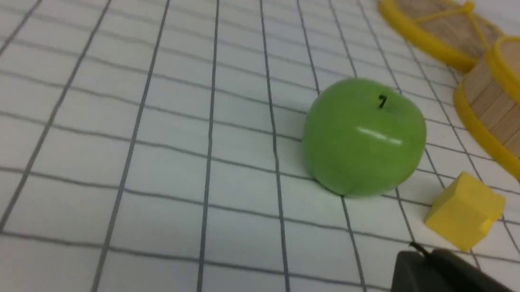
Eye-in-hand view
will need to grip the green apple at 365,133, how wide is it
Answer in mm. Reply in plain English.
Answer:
The green apple at 365,133 is approximately 75 millimetres in width.
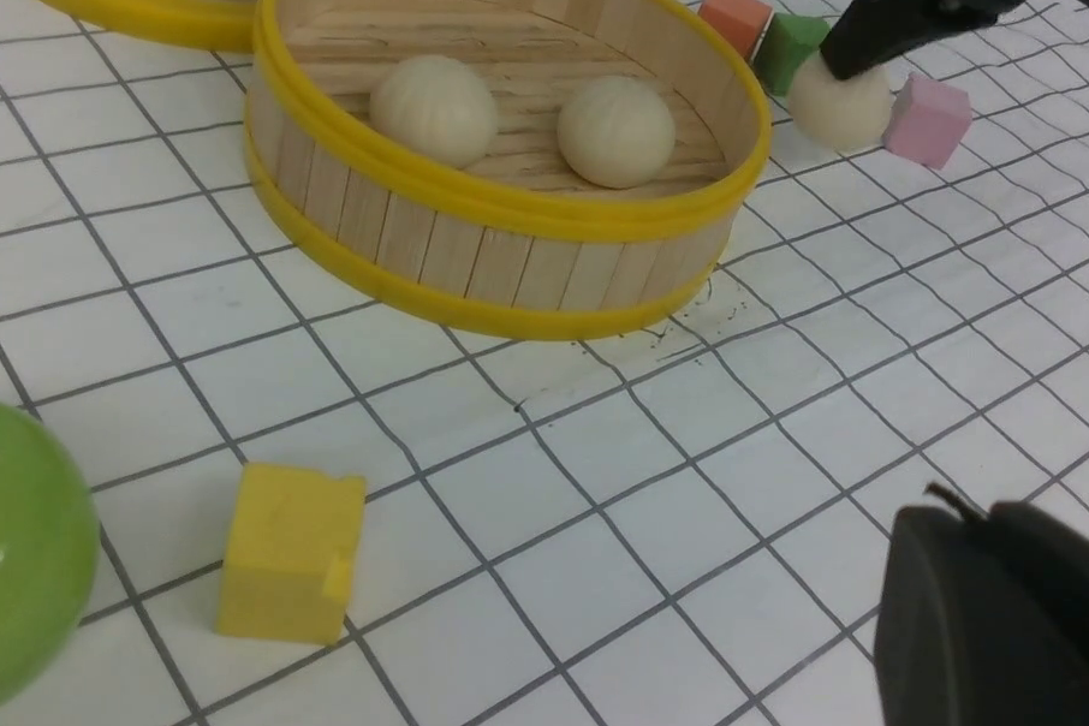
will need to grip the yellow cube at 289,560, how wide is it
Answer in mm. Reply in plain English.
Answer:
The yellow cube at 289,560 is approximately 34 millimetres in width.
